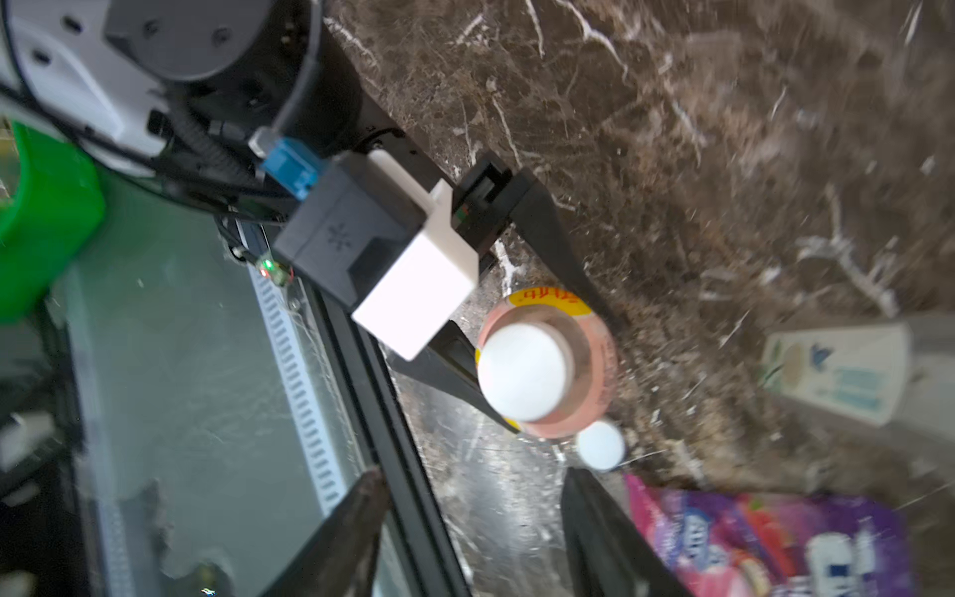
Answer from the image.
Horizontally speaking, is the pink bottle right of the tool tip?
yes
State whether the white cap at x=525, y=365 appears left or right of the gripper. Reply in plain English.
Right, no doubt.
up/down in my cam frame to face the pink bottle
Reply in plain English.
Up.
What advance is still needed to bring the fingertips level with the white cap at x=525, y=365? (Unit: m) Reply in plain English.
It's 0.022 m.
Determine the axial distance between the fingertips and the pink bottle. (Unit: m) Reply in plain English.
0.024 m more.
